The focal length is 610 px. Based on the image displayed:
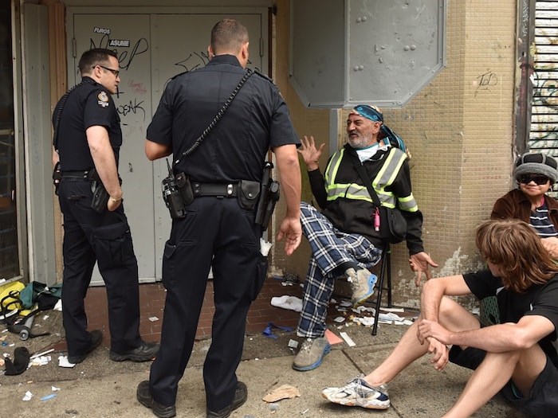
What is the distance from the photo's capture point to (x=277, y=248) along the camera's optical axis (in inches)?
219

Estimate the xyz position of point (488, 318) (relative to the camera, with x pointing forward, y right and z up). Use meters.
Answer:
(3.66, 1.25, -0.65)

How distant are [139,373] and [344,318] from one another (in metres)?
1.59

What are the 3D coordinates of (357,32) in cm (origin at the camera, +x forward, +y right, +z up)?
(466, 60, 135)

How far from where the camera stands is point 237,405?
3.29 m

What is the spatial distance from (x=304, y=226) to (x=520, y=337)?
5.60 feet

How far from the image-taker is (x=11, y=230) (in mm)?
4980

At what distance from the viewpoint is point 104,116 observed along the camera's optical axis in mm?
3559

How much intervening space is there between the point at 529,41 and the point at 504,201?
1.21 m

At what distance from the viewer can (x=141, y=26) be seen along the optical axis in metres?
5.13

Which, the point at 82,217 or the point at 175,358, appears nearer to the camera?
the point at 175,358

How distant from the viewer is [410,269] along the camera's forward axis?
4.63 meters

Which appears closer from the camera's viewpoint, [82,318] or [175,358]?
[175,358]

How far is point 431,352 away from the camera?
2.98m

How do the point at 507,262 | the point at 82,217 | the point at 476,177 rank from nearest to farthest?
the point at 507,262
the point at 82,217
the point at 476,177

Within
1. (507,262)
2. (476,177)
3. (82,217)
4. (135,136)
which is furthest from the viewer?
(135,136)

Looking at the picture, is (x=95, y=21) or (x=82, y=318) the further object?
(x=95, y=21)

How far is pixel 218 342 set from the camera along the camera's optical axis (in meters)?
3.13

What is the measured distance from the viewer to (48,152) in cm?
511

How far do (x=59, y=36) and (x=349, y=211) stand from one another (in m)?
2.86

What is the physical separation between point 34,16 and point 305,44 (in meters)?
2.19

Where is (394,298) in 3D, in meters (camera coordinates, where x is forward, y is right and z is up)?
(4.71, 0.89, -0.69)

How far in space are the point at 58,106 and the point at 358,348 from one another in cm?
246
